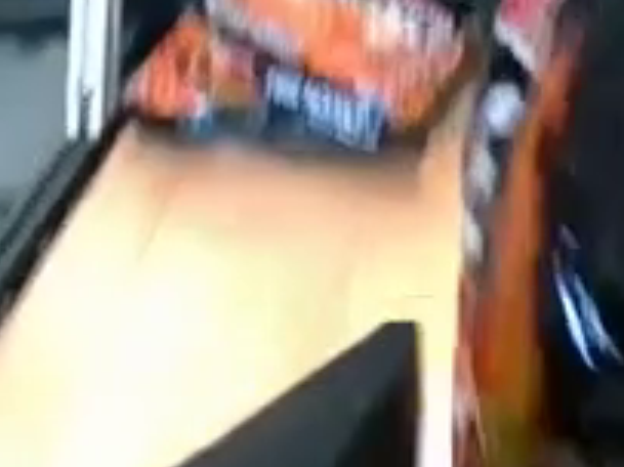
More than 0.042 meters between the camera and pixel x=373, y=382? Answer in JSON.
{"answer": true}
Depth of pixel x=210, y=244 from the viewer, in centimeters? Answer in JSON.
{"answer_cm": 45.6}
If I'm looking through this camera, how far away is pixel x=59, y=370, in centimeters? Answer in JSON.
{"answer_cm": 41.2}
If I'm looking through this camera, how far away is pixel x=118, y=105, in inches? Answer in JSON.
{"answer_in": 21.8}
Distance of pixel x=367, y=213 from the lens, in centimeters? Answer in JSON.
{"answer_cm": 45.0}
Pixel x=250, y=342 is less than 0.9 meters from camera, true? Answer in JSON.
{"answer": true}
